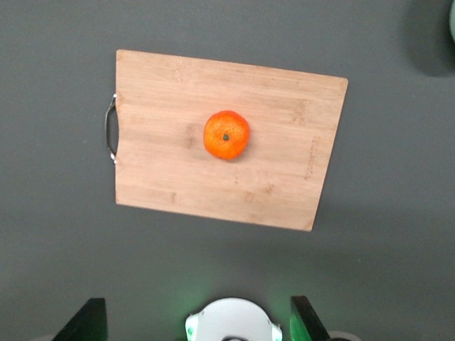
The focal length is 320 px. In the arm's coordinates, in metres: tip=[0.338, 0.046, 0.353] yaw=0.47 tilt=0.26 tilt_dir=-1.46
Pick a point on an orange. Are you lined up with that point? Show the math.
Orange: pixel (227, 130)
Spot straight below the gripper: (232, 166)
Offset right in the image ≈ -0.004 m
Offset up in the image ≈ 0.063 m
Image right, in the arm's axes = (cos(yaw), sin(yaw)) = (cos(0.47), sin(0.47)) = (0.892, 0.453)
Image up, in the arm's axes = (-sin(yaw), cos(yaw)) = (-0.453, 0.892)
Move = offset right × image right + offset up × image up = -0.004 × (0.892, 0.453) + 0.063 × (-0.453, 0.892) = (-0.032, 0.054) m
Target = tip + move = (0.338, 0.046) + (-0.032, 0.054) = (0.306, 0.100) m
Length of the move = √((-0.032)² + 0.054²) = 0.063 m
Lined up (within 0.02 m)? 0.063 ≥ 0.02, so no
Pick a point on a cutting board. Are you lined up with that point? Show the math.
Cutting board: pixel (169, 93)
Spot straight below the gripper: (232, 166)
Offset right in the image ≈ -0.091 m
Offset up in the image ≈ 0.110 m
Image right, in the arm's axes = (cos(yaw), sin(yaw)) = (cos(0.47), sin(0.47)) = (0.892, 0.453)
Image up, in the arm's axes = (-sin(yaw), cos(yaw)) = (-0.453, 0.892)
Move = offset right × image right + offset up × image up = -0.091 × (0.892, 0.453) + 0.110 × (-0.453, 0.892) = (-0.131, 0.057) m
Target = tip + move = (0.338, 0.046) + (-0.131, 0.057) = (0.207, 0.103) m
Length of the move = √((-0.131)² + 0.057²) = 0.143 m
Lined up (within 0.02 m)? 0.143 ≥ 0.02, so no
